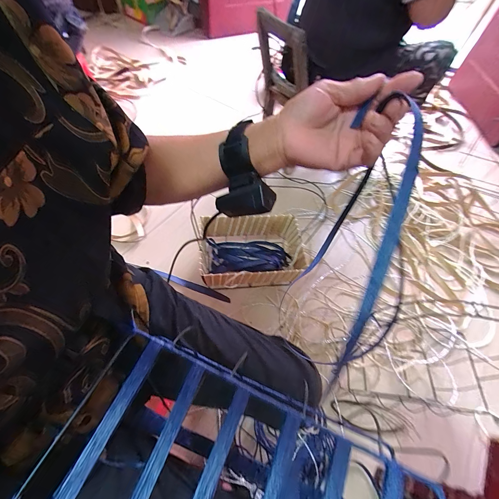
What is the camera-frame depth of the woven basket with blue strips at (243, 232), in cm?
89.8
